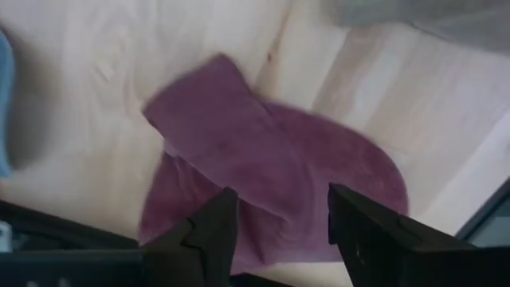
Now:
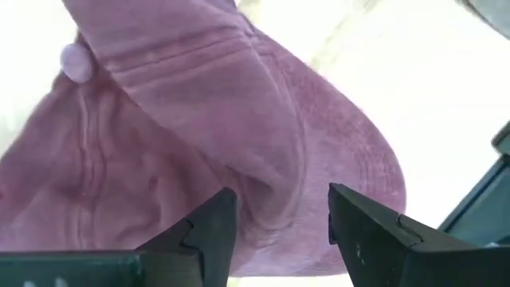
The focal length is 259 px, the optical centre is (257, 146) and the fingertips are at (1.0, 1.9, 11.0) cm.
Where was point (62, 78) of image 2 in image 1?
[165, 154]
